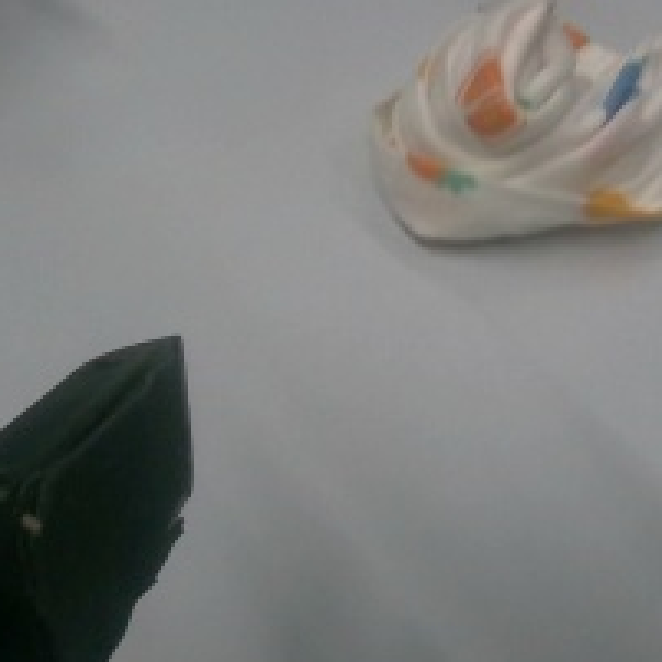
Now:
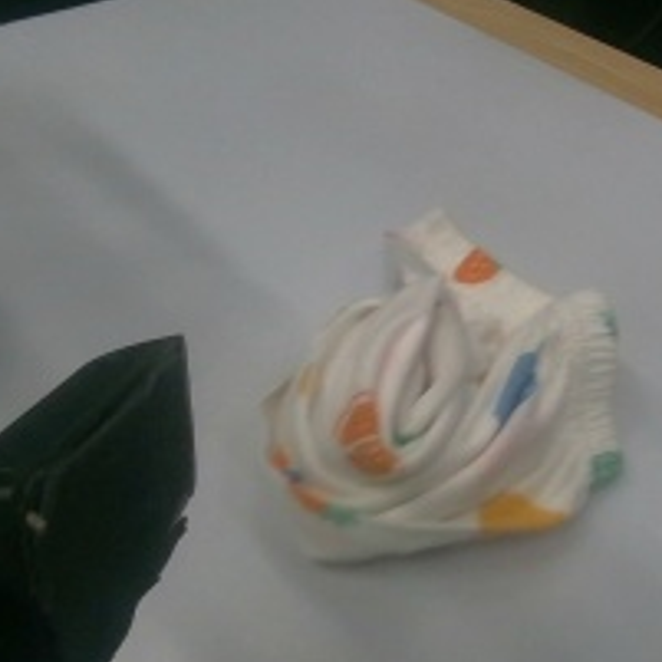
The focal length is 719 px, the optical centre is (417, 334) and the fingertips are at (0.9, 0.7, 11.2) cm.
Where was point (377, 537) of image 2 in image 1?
[492, 201]
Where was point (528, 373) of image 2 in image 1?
[633, 81]
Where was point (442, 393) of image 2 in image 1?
[558, 74]
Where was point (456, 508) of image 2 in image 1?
[564, 188]
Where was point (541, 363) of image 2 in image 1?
[644, 76]
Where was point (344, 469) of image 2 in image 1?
[462, 135]
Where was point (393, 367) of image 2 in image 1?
[516, 36]
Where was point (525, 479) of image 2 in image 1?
[625, 182]
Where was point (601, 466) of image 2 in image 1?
out of view
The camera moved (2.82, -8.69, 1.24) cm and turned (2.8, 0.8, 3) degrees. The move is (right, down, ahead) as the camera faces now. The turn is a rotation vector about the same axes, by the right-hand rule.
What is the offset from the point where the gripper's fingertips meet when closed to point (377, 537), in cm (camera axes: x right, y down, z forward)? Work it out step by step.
Same point in image 1: (492, 201)
Lens distortion: small
Corrected for the turn = (492, 201) rotated by (-2.8, -0.8, -3) degrees = (475, 234)
Shift in y = 234 - 537 = -303 px
Pixels from centre = 234 - 334 = -100 px
Depth = (focal length * move down - pixels from centre * move ahead) / shift = (719 * (-8.69) - (-100) * 1.24) / (-303) = (-6248.11 - (-124)) / (-303) = -6124.11 / (-303) = 20.2 cm
Right of the camera = (x - centre x) * depth / focal length = (377 - 417) * 20.2 / 719 = -1.1 cm
Down from the camera = (y - centre y) * depth / focal length = (537 - 334) * 20.2 / 719 = 5.7 cm
Offset = (right, down, depth) - fingertips = (-1.1, 5.7, 20.2) - (0.9, 0.7, 11.2) = (-2.0, 5.0, 9.0) cm
Between the fingers? no
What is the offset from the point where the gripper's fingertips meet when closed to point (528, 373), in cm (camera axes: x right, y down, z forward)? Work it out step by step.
Same point in image 1: (633, 81)
Lens distortion: small
Corrected for the turn = (633, 81) rotated by (-2.8, -0.8, -3) degrees = (606, 110)
Shift in y = 110 - 373 = -263 px
Pixels from centre = 110 - 334 = -224 px
Depth = (focal length * move down - pixels from centre * move ahead) / shift = (719 * (-8.69) - (-224) * 1.24) / (-263) = (-6248.11 - (-277.76)) / (-263) = -5970.35 / (-263) = 22.7 cm
Right of the camera = (x - centre x) * depth / focal length = (528 - 417) * 22.7 / 719 = 3.5 cm
Down from the camera = (y - centre y) * depth / focal length = (373 - 334) * 22.7 / 719 = 1.2 cm
Offset = (right, down, depth) - fingertips = (3.5, 1.2, 22.7) - (0.9, 0.7, 11.2) = (2.6, 0.5, 11.5) cm
Between the fingers? no
